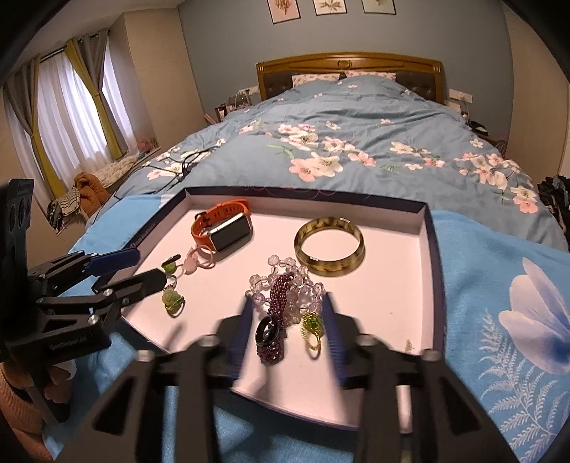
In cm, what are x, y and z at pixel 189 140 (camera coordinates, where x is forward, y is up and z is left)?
(102.2, 58.6, 53.3)

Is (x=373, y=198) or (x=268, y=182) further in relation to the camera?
(x=268, y=182)

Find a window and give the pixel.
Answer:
[71, 114]

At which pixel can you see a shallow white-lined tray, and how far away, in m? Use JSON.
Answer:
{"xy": [403, 249], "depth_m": 0.177}

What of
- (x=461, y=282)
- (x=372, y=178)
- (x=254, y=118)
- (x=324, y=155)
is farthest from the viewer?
(x=254, y=118)

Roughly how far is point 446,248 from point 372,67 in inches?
79.85

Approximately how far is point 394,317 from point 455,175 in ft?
1.725

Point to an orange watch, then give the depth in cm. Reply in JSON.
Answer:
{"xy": [224, 228], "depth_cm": 20.2}

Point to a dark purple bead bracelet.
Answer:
(271, 338)

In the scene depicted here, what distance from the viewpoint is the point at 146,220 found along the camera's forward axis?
0.290 m

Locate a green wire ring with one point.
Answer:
(312, 329)

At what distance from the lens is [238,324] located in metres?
0.090

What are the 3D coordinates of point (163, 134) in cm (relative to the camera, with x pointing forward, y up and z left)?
(195.1, 126.4, 138.9)

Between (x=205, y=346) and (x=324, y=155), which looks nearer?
(x=205, y=346)

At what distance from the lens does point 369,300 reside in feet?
0.494

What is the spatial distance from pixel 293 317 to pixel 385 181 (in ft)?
1.246

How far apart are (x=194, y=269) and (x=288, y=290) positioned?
104 millimetres

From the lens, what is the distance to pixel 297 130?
66.0cm

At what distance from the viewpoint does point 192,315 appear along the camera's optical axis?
164mm

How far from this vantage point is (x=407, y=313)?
0.444ft

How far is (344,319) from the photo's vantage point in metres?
0.093

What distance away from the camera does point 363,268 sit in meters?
0.172

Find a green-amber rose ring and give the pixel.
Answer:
(172, 301)
